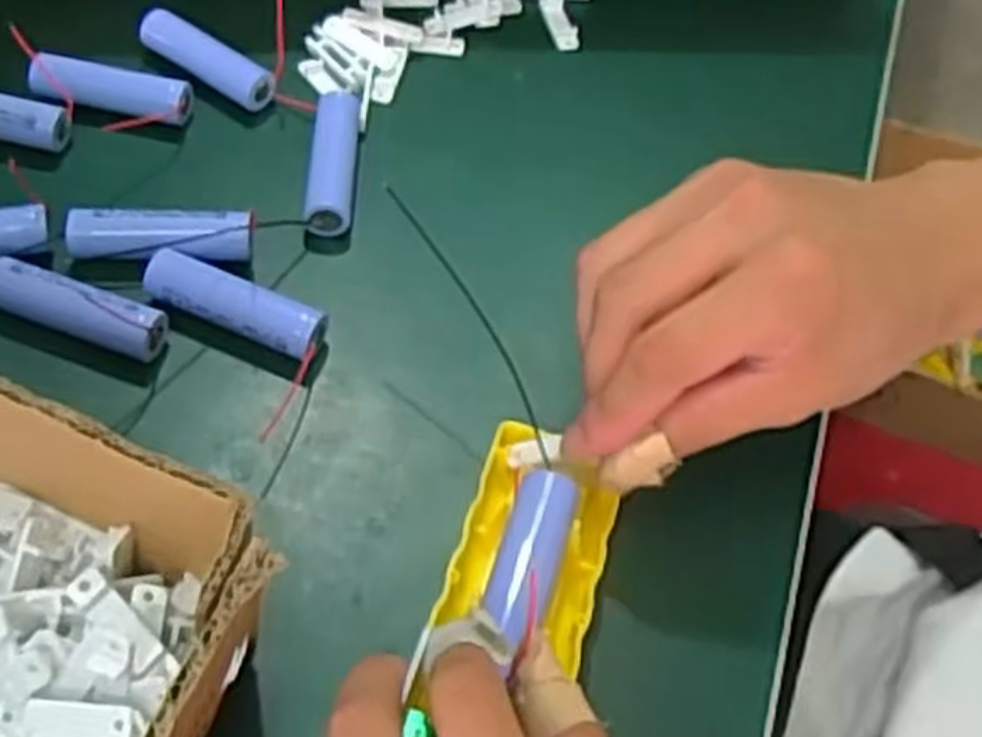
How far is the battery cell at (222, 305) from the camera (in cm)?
39.0
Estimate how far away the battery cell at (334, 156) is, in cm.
44.3
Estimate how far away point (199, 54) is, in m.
0.468
